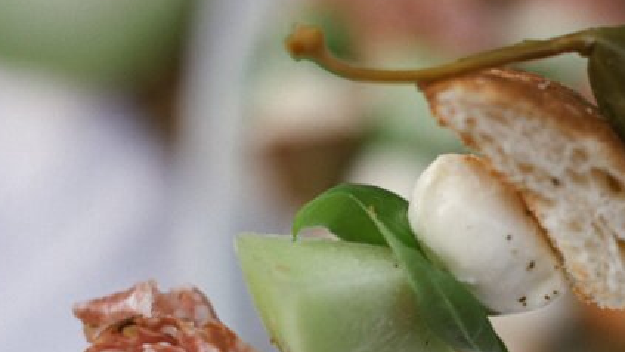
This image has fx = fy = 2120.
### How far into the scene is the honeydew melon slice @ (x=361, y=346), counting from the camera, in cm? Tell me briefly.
I'd say 31.1 cm.

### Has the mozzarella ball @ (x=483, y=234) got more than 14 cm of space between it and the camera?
Yes.

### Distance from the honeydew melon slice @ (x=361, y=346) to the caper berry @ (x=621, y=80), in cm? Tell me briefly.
Roughly 5.9 cm.

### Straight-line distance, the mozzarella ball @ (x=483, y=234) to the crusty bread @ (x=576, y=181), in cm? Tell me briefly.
Roughly 1.9 cm in a straight line.

